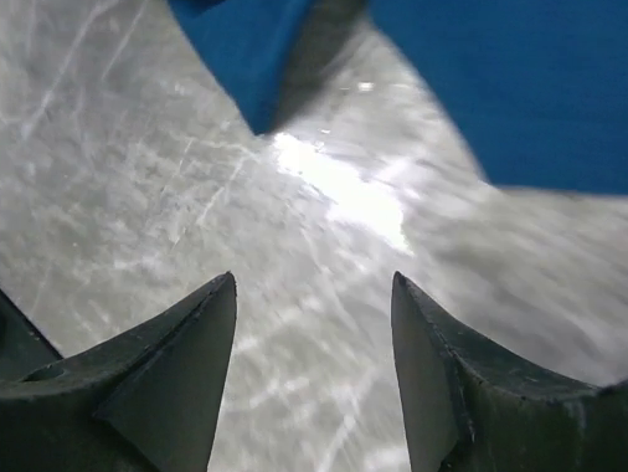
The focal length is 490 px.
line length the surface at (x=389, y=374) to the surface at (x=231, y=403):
0.10 m
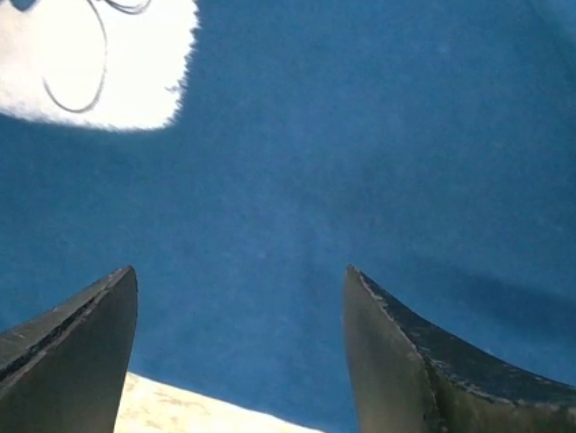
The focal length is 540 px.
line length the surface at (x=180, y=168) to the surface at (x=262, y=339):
0.08 m
